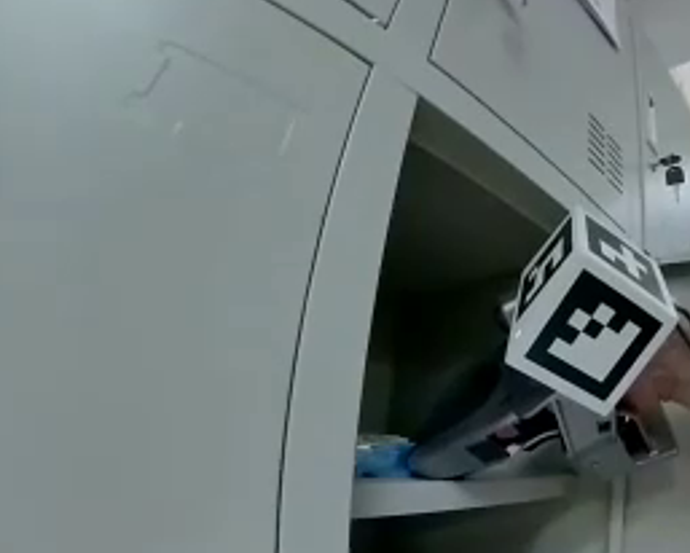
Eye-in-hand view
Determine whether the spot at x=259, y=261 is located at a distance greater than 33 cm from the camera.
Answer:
No
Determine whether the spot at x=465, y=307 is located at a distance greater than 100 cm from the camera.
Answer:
No
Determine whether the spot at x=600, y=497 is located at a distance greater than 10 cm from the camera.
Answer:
Yes
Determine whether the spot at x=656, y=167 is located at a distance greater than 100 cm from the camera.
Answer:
No
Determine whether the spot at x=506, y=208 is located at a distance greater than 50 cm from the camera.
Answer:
No
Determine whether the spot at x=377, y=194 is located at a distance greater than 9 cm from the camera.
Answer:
Yes
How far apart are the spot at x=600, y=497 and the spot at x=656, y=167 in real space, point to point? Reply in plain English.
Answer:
Roughly 40.7 cm in a straight line.
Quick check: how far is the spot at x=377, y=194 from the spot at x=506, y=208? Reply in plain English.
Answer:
Roughly 13.8 cm in a straight line.
